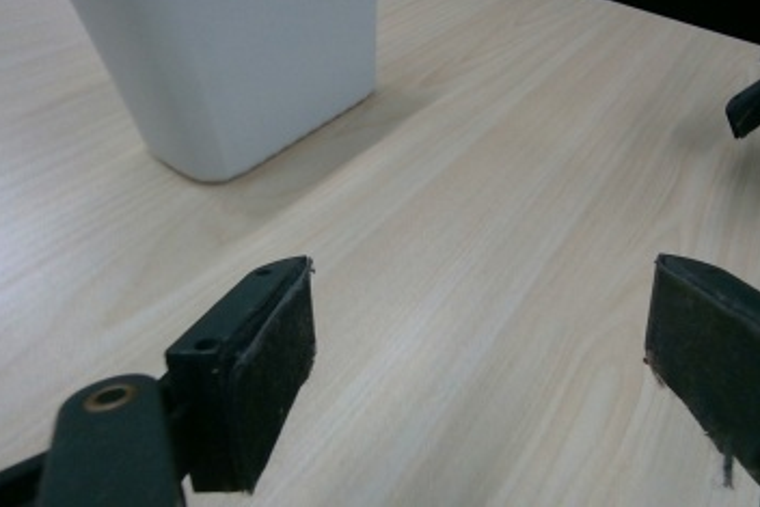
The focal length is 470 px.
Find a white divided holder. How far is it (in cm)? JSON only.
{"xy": [240, 65], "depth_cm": 21.6}
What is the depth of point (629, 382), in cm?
19.4
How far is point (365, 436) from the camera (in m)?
0.17
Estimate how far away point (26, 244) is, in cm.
21.5
